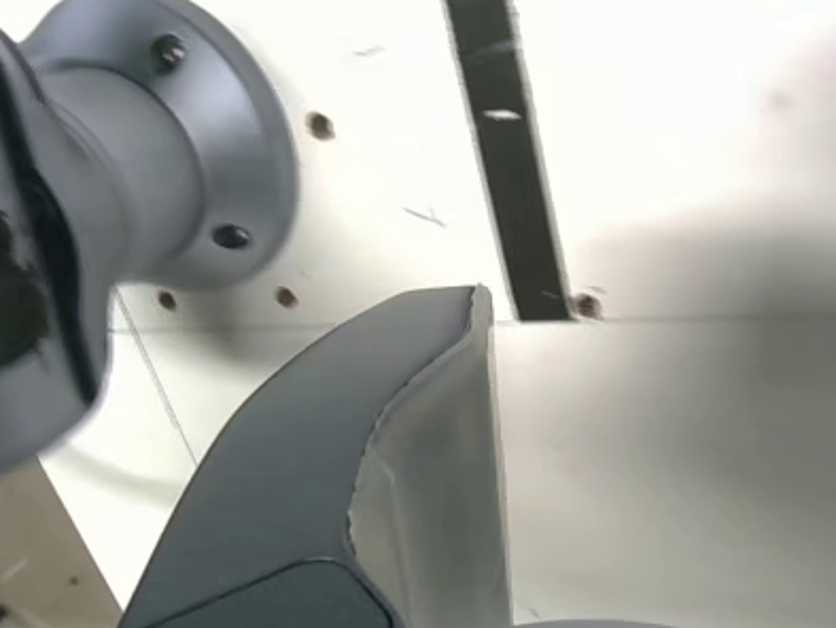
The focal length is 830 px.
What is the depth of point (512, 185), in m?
0.254
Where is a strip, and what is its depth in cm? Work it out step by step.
Pixel: (493, 98)
Edges: (468, 96), (524, 84)
Size in pixels = √((524 − 468)² + (96 − 84)²) = 57 px
Physical size ≈ 1.7 cm
Depth = focal length × physical size / size in pixels = 830 × 1.7 / 57 = 24.8 cm
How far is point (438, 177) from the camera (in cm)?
26.1
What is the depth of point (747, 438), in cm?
27.0
